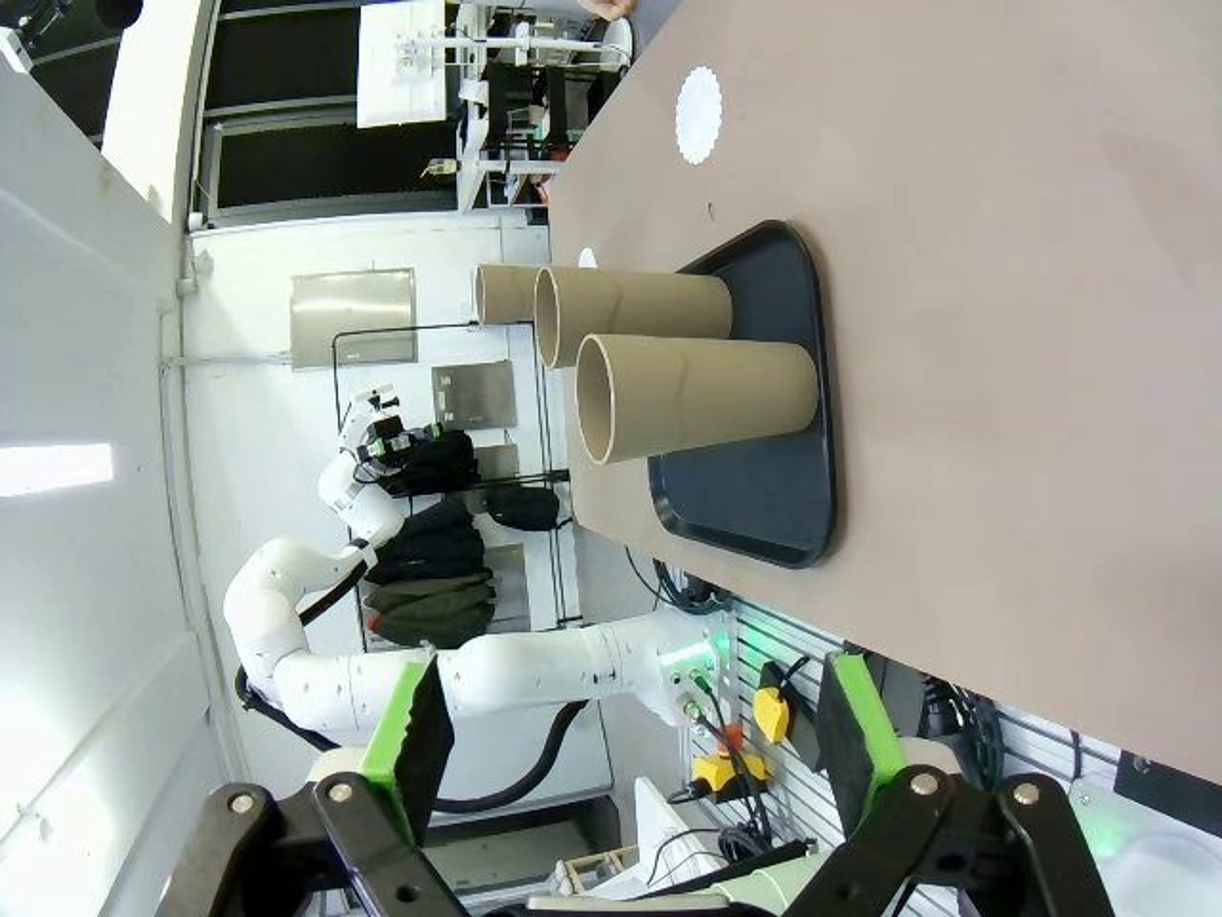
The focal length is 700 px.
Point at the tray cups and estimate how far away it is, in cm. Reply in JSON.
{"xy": [695, 398], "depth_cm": 44.0}
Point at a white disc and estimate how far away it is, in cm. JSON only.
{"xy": [699, 111], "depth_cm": 58.8}
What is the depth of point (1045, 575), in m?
0.302
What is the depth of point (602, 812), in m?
4.674
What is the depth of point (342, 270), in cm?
386.0
